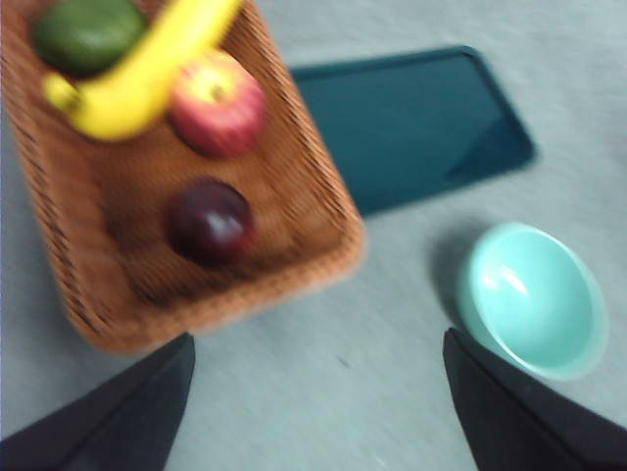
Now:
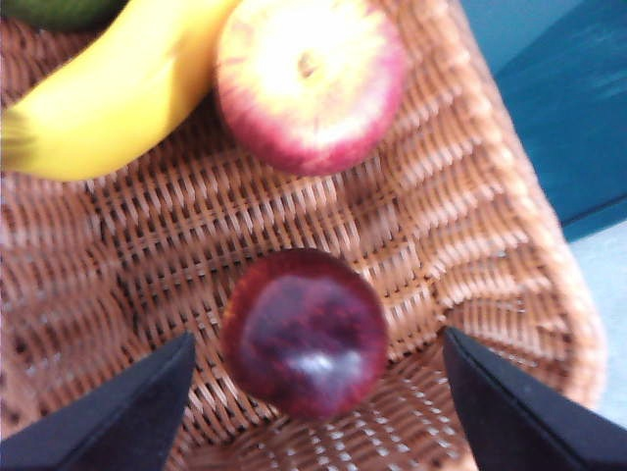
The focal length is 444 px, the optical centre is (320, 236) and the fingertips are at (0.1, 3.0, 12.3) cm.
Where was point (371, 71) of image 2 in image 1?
[247, 96]
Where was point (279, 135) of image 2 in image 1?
[203, 122]
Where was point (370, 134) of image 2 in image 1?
[248, 126]
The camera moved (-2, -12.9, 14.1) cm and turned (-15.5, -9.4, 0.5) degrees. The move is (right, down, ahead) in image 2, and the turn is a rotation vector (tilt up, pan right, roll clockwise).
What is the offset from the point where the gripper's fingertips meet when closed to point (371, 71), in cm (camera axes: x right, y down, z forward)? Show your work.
In image 1: (247, 96)
Lens distortion: small
Without the rotation = (247, 96) rotated by (15.5, 9.4, -0.5) degrees = (314, -49)
Shift in y = -49 - 71 = -120 px
Pixels from centre = -49 - 236 = -285 px
Depth = (focal length * move down - pixels from centre * move ahead) / shift = (444 * (-12.9) - (-285) * 14.1) / (-120) = (-5727.6 - (-4018.5)) / (-120) = -1709.1 / (-120) = 14.2 cm
Right of the camera = (x - centre x) * depth / focal length = (371 - 320) * 14.2 / 444 = 1.6 cm
Down from the camera = (y - centre y) * depth / focal length = (71 - 236) * 14.2 / 444 = -5.3 cm
Offset = (right, down, depth) - fingertips = (1.6, -5.3, 14.2) - (0.1, 3.0, 12.3) = (1.5, -8.3, 1.9) cm
Would the fingertips close on that exact spot? no
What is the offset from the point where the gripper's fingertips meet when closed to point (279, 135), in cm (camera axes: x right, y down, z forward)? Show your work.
In image 1: (203, 122)
Lens distortion: small
Without the rotation = (203, 122) rotated by (15.5, 9.4, -0.5) degrees = (268, -12)
Shift in y = -12 - 135 = -147 px
Pixels from centre = -12 - 236 = -248 px
Depth = (focal length * move down - pixels from centre * move ahead) / shift = (444 * (-12.9) - (-248) * 14.1) / (-147) = (-5727.6 - (-3496.8)) / (-147) = -2230.8 / (-147) = 15.2 cm
Right of the camera = (x - centre x) * depth / focal length = (279 - 320) * 15.2 / 444 = -1.4 cm
Down from the camera = (y - centre y) * depth / focal length = (135 - 236) * 15.2 / 444 = -3.5 cm
Offset = (right, down, depth) - fingertips = (-1.4, -3.5, 15.2) - (0.1, 3.0, 12.3) = (-1.5, -6.5, 2.9) cm
Would the fingertips close on that exact spot? no
